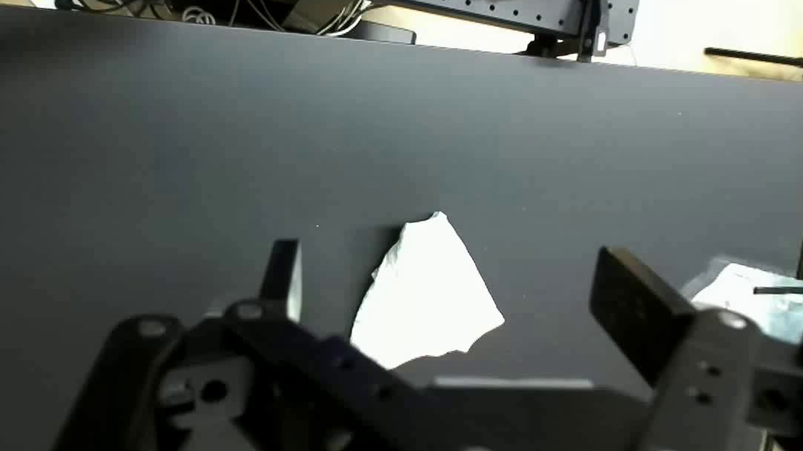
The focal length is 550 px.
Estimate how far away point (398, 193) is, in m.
0.65
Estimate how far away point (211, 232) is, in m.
0.61
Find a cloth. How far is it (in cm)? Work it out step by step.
Location: (428, 312)
Edge pixels: (352, 332), (475, 266)
Apparent span = sqrt((475 - 352)^2 + (332 - 266)^2) = 140 px
Real span ≈ 17.3 cm
Depth = focal length * real span / apparent span = 550 * 17.3 / 140 = 68.0 cm
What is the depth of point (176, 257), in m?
0.60
